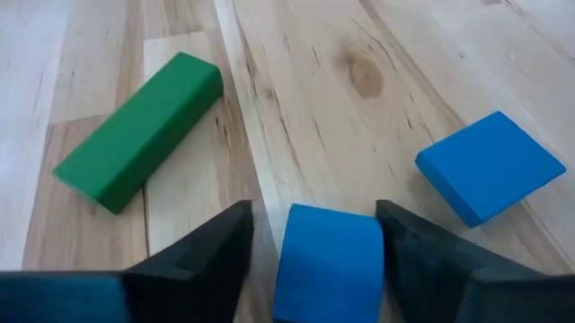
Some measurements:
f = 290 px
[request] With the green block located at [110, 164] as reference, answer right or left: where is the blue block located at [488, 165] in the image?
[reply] Right
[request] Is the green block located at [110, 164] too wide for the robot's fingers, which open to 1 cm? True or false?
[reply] True
